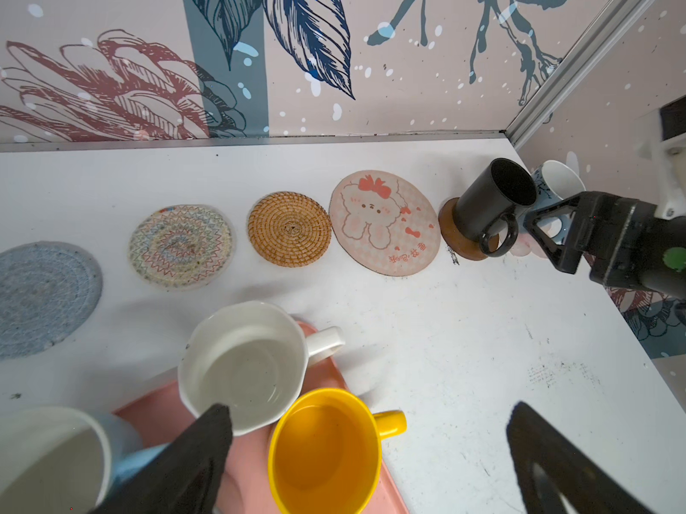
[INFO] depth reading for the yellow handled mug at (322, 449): 29.0 centimeters
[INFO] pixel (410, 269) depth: 41.1 centimeters
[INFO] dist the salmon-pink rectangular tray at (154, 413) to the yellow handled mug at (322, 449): 15.7 centimeters
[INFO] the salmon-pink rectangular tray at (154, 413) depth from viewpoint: 28.0 centimeters
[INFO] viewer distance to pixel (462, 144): 57.1 centimeters
